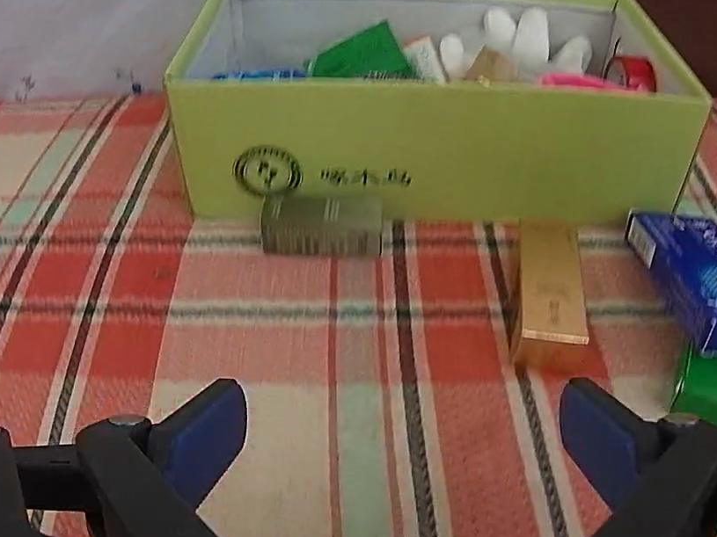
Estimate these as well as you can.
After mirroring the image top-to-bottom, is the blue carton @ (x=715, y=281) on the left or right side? right
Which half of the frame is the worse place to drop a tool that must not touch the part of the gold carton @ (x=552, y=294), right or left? right
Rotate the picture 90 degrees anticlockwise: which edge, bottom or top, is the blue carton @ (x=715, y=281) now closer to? top
